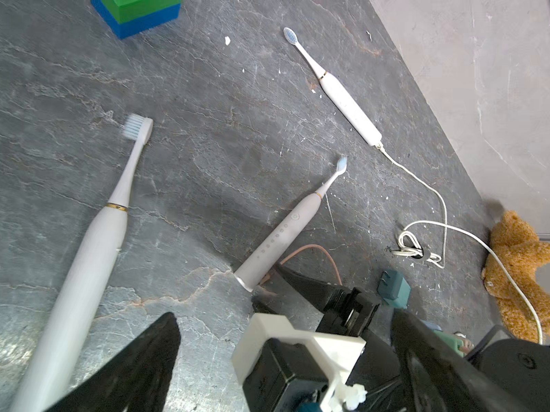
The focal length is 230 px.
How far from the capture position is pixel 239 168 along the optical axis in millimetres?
257

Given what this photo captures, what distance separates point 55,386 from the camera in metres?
0.160

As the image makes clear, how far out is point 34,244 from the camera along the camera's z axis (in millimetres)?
172

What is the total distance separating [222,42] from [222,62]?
2.3cm

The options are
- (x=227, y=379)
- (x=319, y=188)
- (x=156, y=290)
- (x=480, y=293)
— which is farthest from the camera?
(x=480, y=293)

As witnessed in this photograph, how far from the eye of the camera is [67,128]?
0.608 feet

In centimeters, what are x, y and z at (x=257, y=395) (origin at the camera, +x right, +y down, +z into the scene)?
(-0.8, 8.6, 11.6)

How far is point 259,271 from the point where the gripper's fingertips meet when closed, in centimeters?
14.3

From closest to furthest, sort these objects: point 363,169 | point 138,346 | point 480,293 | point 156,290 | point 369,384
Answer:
1. point 138,346
2. point 369,384
3. point 156,290
4. point 363,169
5. point 480,293

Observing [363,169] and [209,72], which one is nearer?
[209,72]

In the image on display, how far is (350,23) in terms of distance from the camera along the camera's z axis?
0.383m

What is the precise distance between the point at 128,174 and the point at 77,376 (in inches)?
5.60

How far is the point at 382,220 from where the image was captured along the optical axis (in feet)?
1.261

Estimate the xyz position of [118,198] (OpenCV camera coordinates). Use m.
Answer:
(-0.120, -0.006, 0.184)

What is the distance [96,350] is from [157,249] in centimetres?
7.7

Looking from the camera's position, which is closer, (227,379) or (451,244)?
(227,379)

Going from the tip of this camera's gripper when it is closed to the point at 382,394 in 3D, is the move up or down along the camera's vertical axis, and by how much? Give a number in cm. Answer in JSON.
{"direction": "down", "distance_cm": 7.5}

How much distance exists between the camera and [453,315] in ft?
1.615

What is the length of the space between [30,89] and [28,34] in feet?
0.133

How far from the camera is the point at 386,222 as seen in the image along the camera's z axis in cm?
39.0

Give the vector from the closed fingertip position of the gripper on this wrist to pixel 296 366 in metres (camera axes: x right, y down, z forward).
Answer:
(0.005, 0.025, 0.016)

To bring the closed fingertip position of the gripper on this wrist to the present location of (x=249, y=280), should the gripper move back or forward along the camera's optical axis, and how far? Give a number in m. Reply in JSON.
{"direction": "forward", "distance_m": 0.137}

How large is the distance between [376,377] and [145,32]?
0.336 meters

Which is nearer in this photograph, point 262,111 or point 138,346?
point 138,346

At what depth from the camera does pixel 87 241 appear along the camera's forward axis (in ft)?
0.565

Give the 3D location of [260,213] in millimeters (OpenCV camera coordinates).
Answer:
(-16, 7, 266)

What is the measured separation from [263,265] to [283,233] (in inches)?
1.55
